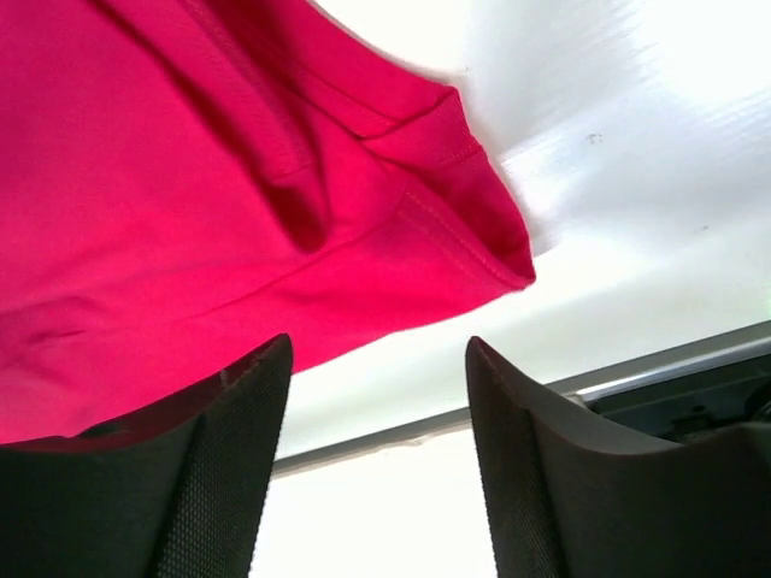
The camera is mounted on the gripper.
| the red cloth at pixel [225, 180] forward separation from the gripper tips along the gripper's pointing direction (m) | 0.061 |
| the red cloth left-right offset from the fingertips (m) | left by 0.058 |
